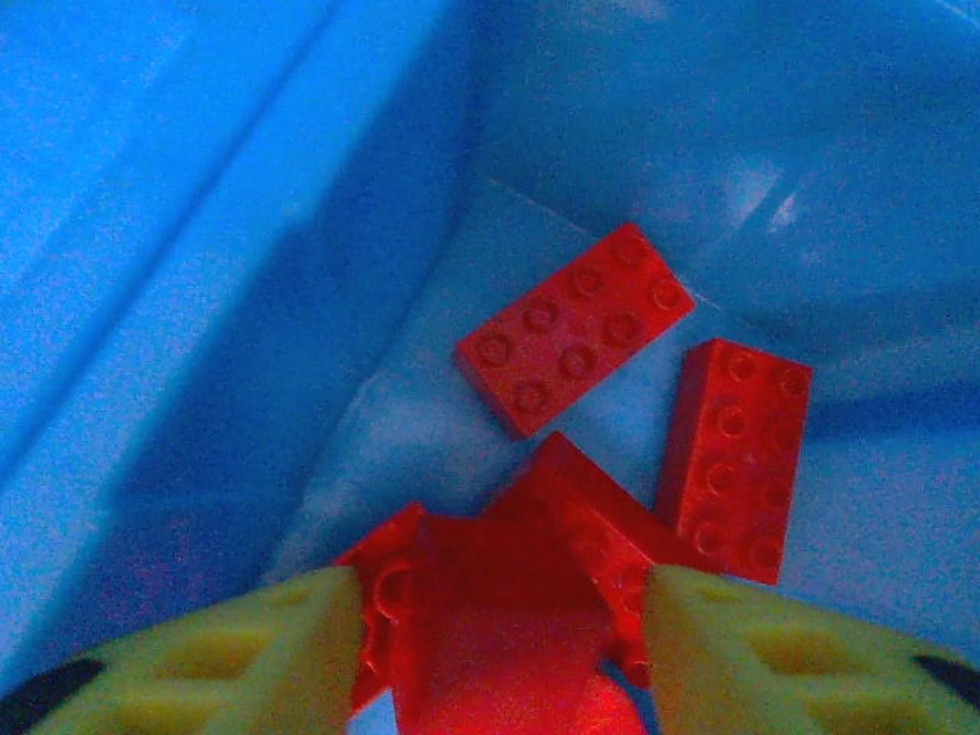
(1) A scan reads the image's pixels row by row starting from the bottom. Which does it reach first, the red lego brick located at column 532, row 359 or the small red studded plastic brick located at column 378, row 558?
Solution: the small red studded plastic brick
(2) In image pixels, stepping by dx = x of the red lego brick located at column 532, row 359 minus x of the small red studded plastic brick located at column 378, row 558 moves you which way, right or left?
Solution: right
(3) Ranked by vertical place in the image, with rank 1 nearest the top edge, which of the small red studded plastic brick located at column 378, row 558 or the red lego brick located at column 532, row 359 has the lower-numbered rank?
Solution: the red lego brick
